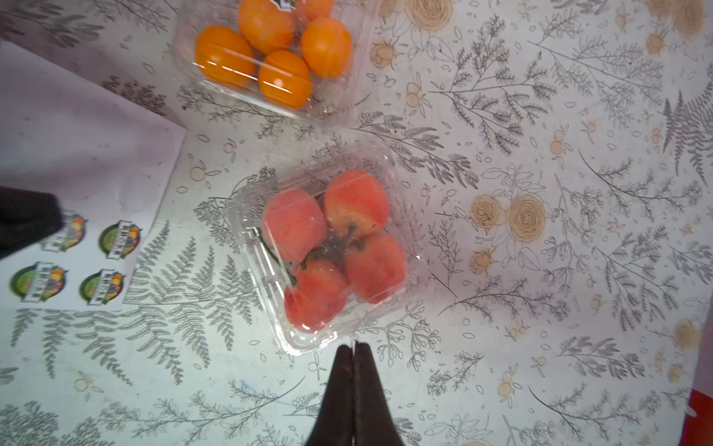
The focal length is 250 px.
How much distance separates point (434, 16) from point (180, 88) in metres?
0.199

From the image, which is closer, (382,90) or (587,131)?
(382,90)

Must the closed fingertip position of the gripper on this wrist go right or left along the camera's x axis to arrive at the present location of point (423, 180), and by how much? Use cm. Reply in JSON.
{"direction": "right", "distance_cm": 5.8}

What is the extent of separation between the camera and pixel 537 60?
224 millimetres

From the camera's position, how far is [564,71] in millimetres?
231

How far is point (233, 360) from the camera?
0.178m

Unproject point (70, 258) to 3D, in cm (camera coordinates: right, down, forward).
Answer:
(-17.8, 2.4, 15.8)

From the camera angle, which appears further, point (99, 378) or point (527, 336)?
point (527, 336)

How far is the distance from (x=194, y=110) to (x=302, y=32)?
8.7 centimetres

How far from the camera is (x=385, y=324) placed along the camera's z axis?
0.655 ft

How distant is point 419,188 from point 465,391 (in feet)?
0.552

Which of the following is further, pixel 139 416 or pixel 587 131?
pixel 587 131

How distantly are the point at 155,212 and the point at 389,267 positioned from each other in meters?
0.159

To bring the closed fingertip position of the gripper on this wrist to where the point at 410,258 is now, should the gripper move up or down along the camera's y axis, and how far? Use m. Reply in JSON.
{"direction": "up", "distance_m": 0.021}

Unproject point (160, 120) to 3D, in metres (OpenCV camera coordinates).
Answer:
(-0.127, -0.060, 0.165)

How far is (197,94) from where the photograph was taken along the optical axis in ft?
0.557

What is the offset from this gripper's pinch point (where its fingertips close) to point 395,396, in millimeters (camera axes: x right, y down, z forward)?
(35, 84, 108)

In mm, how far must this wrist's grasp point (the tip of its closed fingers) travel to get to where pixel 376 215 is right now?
85

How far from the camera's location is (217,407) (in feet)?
0.580

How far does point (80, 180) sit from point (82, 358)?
0.348 ft

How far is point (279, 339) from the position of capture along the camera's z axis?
18.4 cm

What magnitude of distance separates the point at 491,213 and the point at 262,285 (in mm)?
196

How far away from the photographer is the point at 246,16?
0.146 metres

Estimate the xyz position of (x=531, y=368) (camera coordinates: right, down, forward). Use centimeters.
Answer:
(16.4, 12.8, 22.8)

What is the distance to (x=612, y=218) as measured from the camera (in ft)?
0.801
